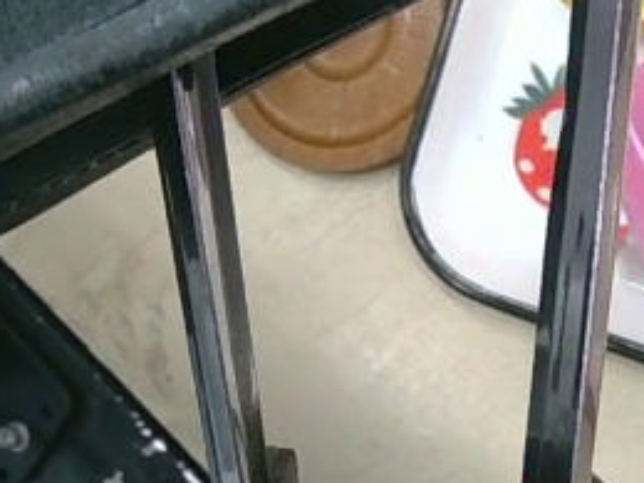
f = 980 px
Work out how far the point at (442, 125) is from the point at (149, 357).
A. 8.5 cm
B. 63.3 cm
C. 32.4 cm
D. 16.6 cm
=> D.
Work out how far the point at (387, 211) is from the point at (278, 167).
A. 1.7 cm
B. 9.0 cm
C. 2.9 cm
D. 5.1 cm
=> D.
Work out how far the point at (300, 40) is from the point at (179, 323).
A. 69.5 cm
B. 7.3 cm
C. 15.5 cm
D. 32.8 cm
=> D.
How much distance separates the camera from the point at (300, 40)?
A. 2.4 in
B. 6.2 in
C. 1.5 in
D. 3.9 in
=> D.
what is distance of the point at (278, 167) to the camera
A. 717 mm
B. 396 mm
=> B.
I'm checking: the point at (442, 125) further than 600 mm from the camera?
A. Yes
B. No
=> B.
